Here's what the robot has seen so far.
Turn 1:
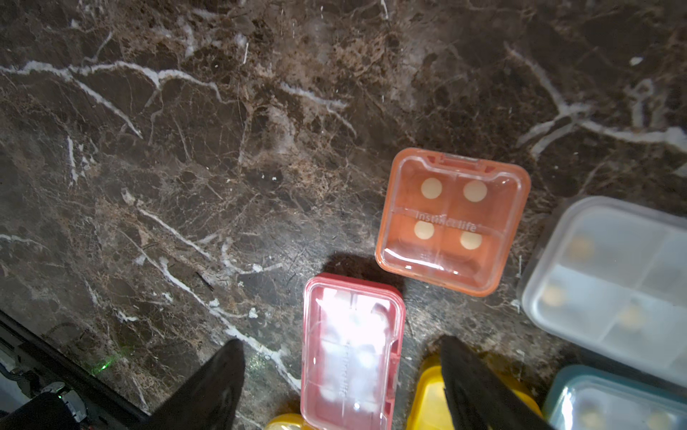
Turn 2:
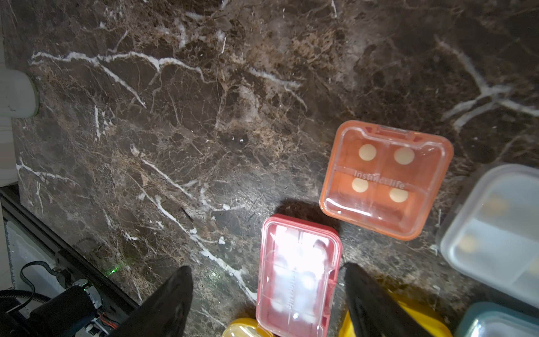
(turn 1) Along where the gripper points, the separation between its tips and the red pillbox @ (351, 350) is 4cm.
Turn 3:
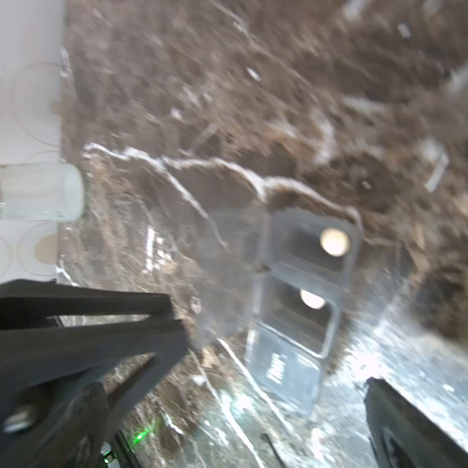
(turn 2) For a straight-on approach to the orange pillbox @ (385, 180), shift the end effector 8cm right and 2cm up.
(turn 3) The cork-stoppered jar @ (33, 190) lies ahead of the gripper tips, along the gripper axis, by 21cm.
